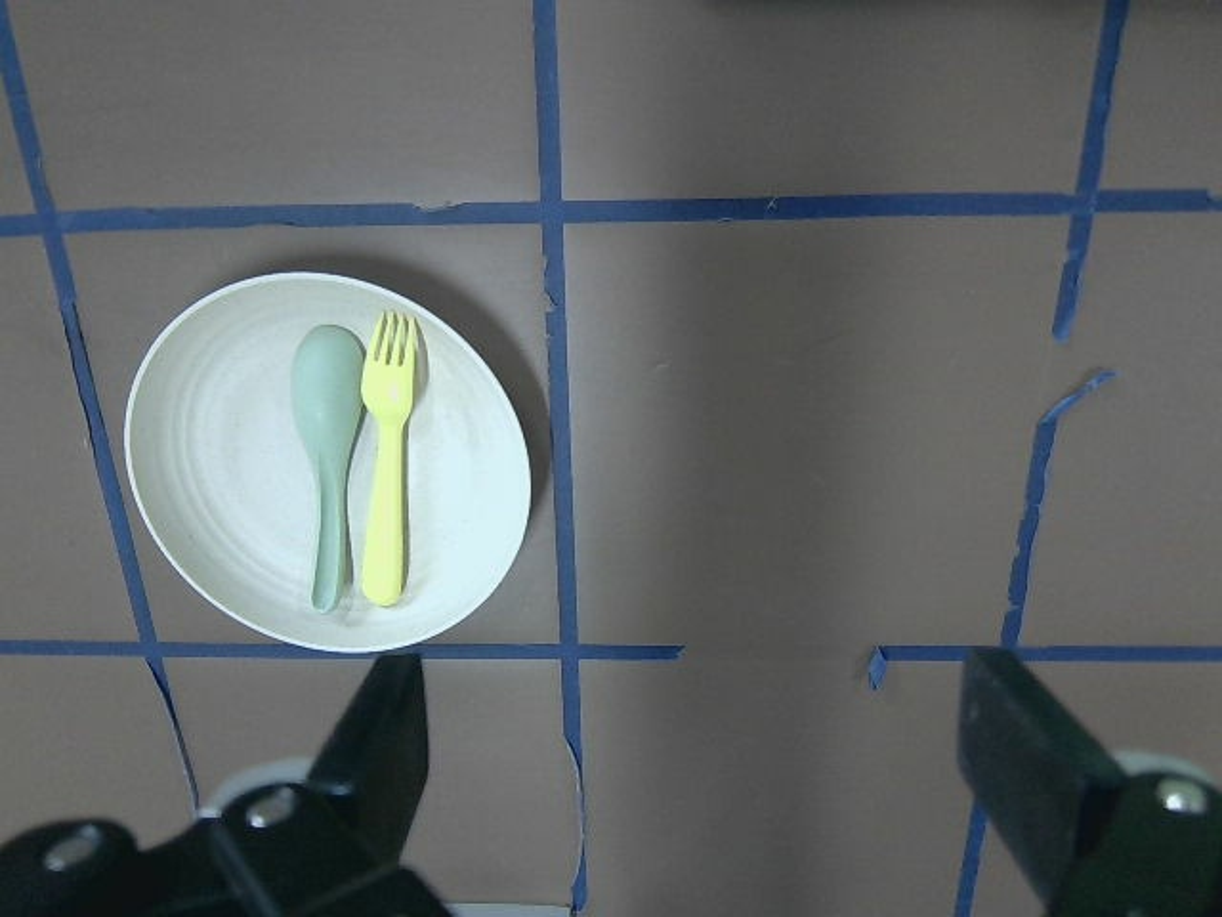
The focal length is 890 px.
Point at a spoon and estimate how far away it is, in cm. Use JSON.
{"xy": [329, 362], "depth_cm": 43.0}
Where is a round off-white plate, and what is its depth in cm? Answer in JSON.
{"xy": [218, 469], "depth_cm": 45.9}
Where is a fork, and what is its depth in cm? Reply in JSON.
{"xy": [388, 377], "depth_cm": 42.3}
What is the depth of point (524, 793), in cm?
53.5
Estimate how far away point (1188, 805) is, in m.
0.096
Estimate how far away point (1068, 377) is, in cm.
42.7
